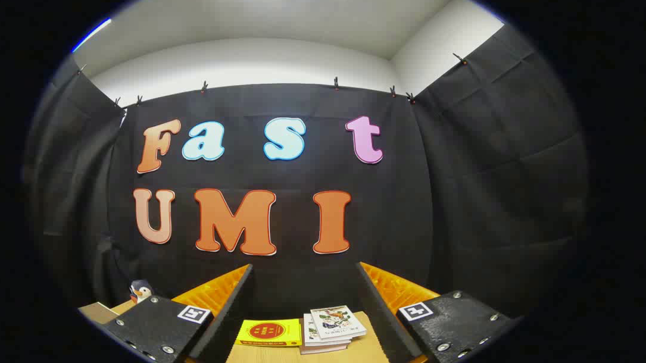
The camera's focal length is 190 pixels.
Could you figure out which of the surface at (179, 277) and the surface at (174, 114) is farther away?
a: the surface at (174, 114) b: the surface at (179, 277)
a
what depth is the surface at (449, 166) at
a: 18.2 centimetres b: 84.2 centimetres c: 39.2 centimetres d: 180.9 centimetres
b
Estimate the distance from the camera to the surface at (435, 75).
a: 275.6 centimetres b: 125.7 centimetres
b
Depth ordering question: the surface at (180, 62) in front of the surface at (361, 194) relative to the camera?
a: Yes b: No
b
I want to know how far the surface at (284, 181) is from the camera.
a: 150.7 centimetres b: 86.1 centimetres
b
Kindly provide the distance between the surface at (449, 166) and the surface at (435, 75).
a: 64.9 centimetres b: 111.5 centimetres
b
